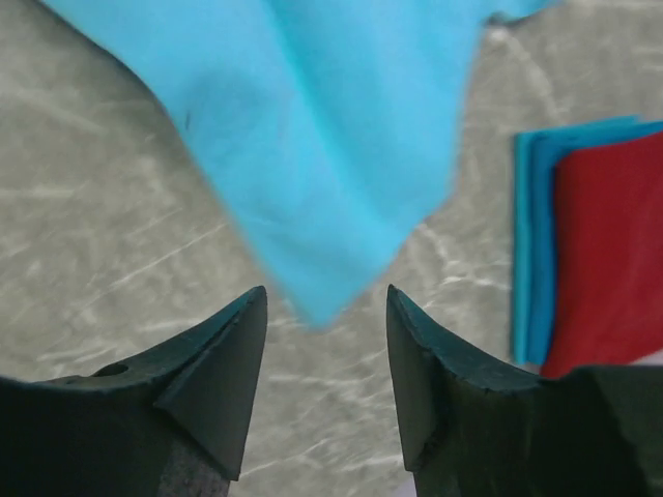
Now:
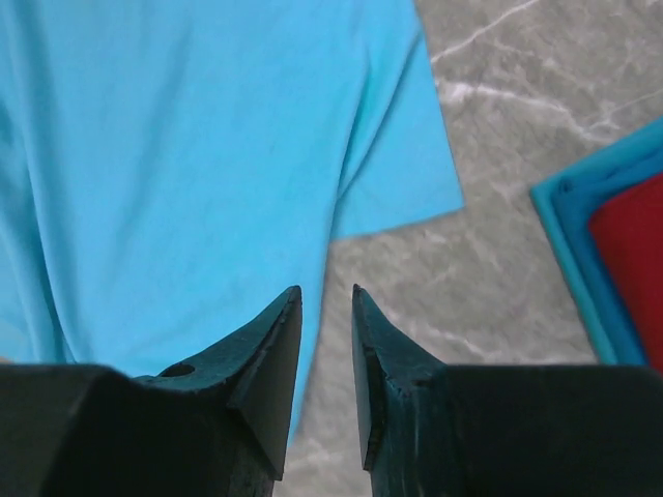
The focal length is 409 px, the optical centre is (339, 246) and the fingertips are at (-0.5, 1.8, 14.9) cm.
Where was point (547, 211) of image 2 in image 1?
[522, 155]
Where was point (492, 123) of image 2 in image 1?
[511, 70]
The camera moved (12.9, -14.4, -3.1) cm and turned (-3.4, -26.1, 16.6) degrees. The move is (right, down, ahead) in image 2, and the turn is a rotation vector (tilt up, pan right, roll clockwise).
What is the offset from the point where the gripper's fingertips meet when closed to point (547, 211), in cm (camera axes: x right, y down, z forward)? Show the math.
Same point in image 1: (522, 155)
Lens distortion: small
Corrected for the turn = (522, 155) rotated by (3.4, 26.1, -16.6) degrees = (773, -17)
Parallax in y = -17 - 211 = -228 px
Pixels from centre = -17 - 246 = -263 px
Depth = (focal length × move down - pixels from centre × move ahead) / parallax = (409 × (-14.4) - (-263) × (-3.1)) / (-228) = (-5889.6 - 815.3) / (-228) = -6704.9 / (-228) = 29.4 cm
Right of the camera = (x - centre x) × depth / focal length = (547 - 339) × 29.4 / 409 = 15.0 cm
Down from the camera = (y - centre y) × depth / focal length = (211 - 246) × 29.4 / 409 = -2.5 cm
Offset = (right, down, depth) - fingertips = (15.0, -2.5, 29.4) - (-0.5, 1.8, 14.9) = (15.5, -4.3, 14.5) cm
Is that point where the fingertips would close? no
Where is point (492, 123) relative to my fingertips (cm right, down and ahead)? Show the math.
Same point in image 1: (511, 70)
Lens distortion: small
Corrected for the turn = (511, 70) rotated by (3.4, 26.1, -16.6) degrees = (718, -122)
Parallax in y = -122 - 123 = -245 px
Pixels from centre = -122 - 246 = -368 px
Depth = (focal length × move down - pixels from centre × move ahead) / parallax = (409 × (-14.4) - (-368) × (-3.1)) / (-245) = (-5889.6 - 1140.8) / (-245) = -7030.4 / (-245) = 28.7 cm
Right of the camera = (x - centre x) × depth / focal length = (492 - 339) × 28.7 / 409 = 10.7 cm
Down from the camera = (y - centre y) × depth / focal length = (123 - 246) × 28.7 / 409 = -8.6 cm
Offset = (right, down, depth) - fingertips = (10.7, -8.6, 28.7) - (-0.5, 1.8, 14.9) = (11.2, -10.4, 13.8) cm
Is that point where the fingertips would close? no
